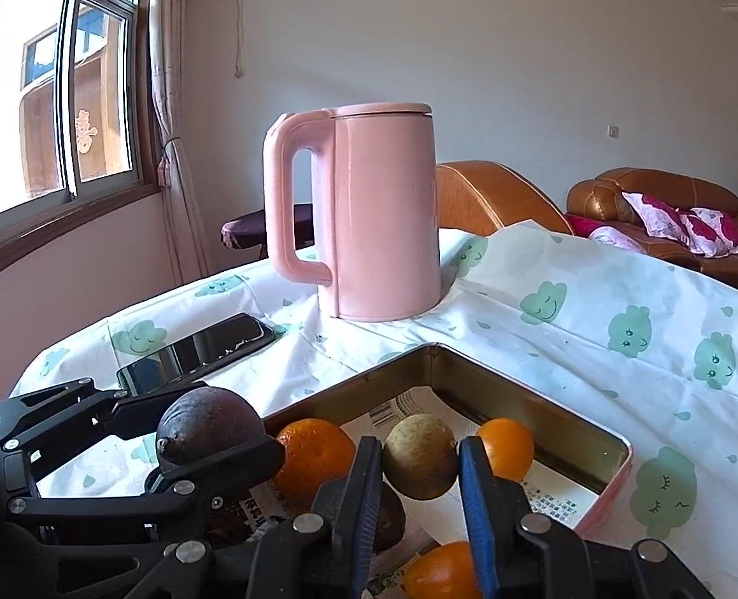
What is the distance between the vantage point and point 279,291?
452 mm

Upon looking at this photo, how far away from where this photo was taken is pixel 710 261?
5.544 feet

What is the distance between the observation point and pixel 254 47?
1913mm

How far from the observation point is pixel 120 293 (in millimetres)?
1443

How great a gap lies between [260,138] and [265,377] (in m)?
2.178

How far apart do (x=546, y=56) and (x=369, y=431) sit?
2.754m

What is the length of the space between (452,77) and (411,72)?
0.256 metres

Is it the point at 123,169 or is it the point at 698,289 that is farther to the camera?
the point at 123,169

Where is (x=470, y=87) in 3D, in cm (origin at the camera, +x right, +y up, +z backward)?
(58.4, 134.4, -212.8)

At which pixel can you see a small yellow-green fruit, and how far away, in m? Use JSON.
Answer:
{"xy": [420, 465], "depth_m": 0.106}

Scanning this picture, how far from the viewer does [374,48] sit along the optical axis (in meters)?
2.002

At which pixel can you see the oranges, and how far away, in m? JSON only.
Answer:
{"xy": [314, 459], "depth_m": 0.176}

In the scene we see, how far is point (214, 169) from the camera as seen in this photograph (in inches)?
84.78

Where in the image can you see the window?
(56,93)

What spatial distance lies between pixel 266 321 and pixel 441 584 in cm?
33.5

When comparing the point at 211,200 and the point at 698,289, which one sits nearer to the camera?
the point at 698,289

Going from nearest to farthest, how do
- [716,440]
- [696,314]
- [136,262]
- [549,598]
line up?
1. [549,598]
2. [716,440]
3. [696,314]
4. [136,262]

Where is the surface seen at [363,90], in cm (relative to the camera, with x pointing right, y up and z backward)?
(-6.3, 125.3, -209.9)

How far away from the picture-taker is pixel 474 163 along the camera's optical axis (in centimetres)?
141.0

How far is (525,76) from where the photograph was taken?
2105 mm
